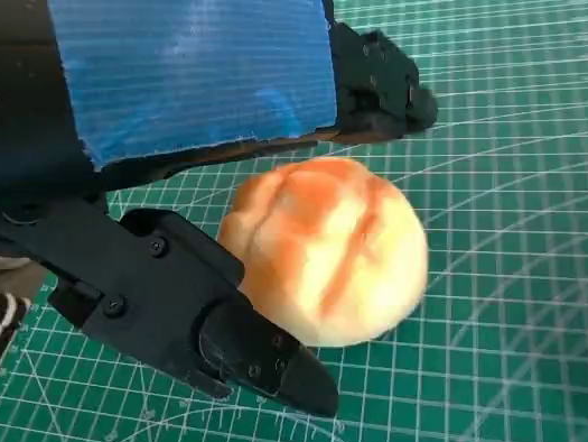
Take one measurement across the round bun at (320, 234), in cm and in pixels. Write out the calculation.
Actual span ≈ 6.9 cm
Edges: (287, 163), (370, 340)
Span in pixels = √((370 - 287)² + (340 - 163)²) = 195 px
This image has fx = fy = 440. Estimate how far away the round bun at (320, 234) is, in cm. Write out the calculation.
Distance = focal length × actual span / span in pixels = 440 × 6.9 / 195 = 15.6 cm
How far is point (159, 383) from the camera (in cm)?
17.6
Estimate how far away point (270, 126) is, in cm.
7.1
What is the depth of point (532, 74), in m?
0.220
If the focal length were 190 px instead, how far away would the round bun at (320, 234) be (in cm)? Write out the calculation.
Distance = focal length × actual span / span in pixels = 190 × 6.9 / 195 = 6.7 cm
